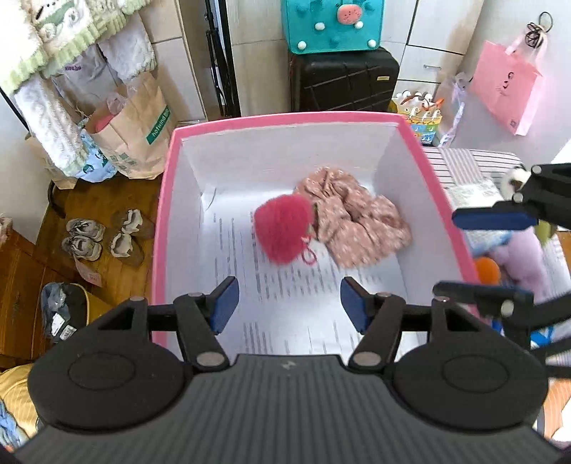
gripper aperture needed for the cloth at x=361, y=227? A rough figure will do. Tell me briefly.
Best guess: 73mm.
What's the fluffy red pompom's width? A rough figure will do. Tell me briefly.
Approximately 53mm.
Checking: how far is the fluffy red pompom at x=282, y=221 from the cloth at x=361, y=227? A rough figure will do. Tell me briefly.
I get 75mm.
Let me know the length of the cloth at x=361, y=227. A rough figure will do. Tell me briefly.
Roughly 109mm at its longest.
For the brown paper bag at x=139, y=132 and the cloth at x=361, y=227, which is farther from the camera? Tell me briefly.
That's the brown paper bag.
